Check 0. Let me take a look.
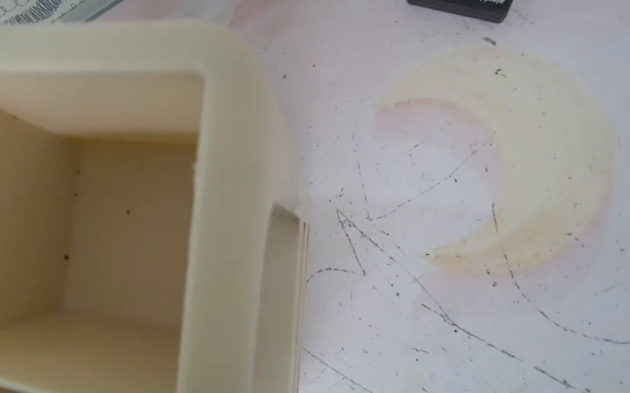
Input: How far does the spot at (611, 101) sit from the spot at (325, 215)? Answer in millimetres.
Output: ~192mm
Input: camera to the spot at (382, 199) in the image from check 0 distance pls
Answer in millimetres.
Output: ~363mm
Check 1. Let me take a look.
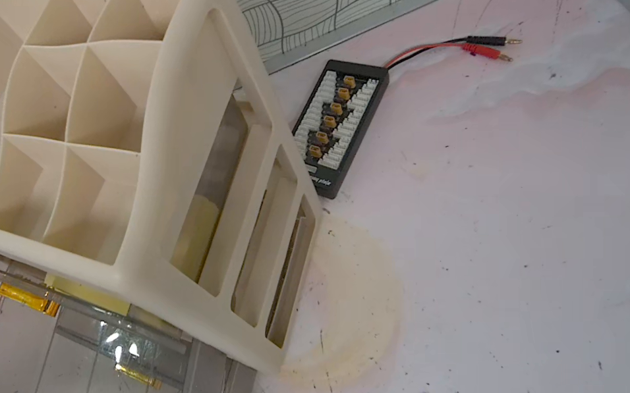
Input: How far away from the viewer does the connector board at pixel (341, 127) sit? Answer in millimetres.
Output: ~475mm
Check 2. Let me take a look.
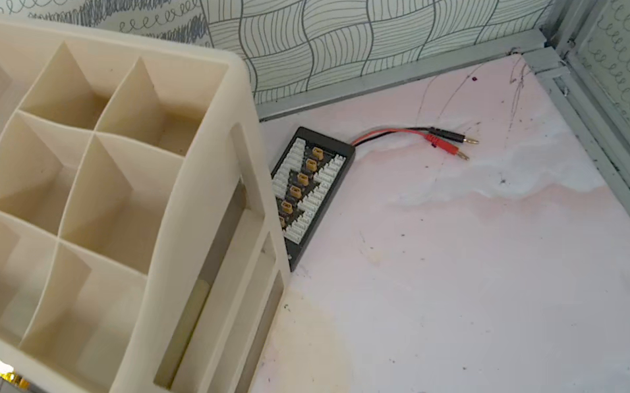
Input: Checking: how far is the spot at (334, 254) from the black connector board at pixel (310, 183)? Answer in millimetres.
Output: ~73mm
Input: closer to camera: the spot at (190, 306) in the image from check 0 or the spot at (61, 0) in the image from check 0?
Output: the spot at (190, 306) in the image from check 0
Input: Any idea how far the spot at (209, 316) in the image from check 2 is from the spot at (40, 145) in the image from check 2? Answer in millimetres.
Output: ~138mm
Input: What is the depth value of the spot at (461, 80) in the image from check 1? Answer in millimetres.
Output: ~491mm
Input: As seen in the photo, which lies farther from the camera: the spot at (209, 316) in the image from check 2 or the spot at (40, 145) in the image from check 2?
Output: the spot at (209, 316) in the image from check 2
